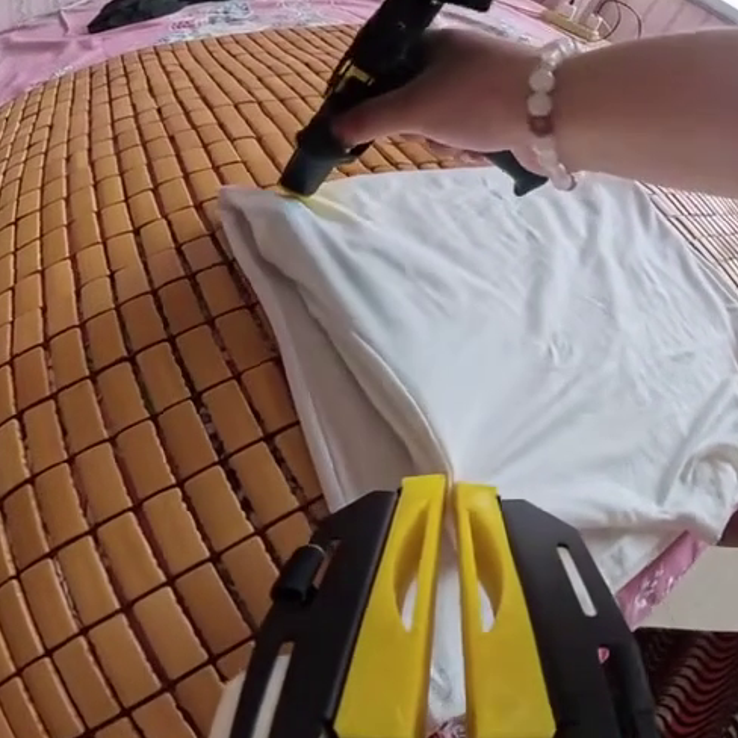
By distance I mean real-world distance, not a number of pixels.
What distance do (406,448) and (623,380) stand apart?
18.1 centimetres

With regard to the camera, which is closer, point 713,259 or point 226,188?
point 226,188

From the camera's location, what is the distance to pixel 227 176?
35.5 centimetres

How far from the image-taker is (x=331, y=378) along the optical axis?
248 millimetres

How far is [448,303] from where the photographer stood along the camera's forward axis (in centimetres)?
29.5

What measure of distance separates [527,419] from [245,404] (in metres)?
0.167

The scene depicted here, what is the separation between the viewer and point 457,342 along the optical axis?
0.908 feet

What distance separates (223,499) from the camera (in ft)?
0.684

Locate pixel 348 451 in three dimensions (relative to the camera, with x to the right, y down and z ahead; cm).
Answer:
(-1.1, 4.3, 22.4)

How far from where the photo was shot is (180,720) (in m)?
0.145

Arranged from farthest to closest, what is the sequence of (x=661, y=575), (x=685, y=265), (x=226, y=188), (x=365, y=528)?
(x=685, y=265) → (x=226, y=188) → (x=661, y=575) → (x=365, y=528)

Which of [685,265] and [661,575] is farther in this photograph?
[685,265]

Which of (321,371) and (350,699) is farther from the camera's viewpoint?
(321,371)

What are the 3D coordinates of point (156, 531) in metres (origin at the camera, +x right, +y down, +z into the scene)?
(-0.111, 0.074, 0.195)

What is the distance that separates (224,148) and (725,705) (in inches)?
29.44

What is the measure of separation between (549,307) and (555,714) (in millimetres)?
304

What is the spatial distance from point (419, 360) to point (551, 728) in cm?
22.6

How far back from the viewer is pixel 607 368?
28.7cm

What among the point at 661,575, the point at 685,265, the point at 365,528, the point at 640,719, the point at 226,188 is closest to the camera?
the point at 640,719

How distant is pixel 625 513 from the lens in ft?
0.722

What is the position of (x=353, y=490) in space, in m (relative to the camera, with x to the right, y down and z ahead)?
(-0.009, 0.061, 0.212)

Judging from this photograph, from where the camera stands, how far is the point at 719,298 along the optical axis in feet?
1.239

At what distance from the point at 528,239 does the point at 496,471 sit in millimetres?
226
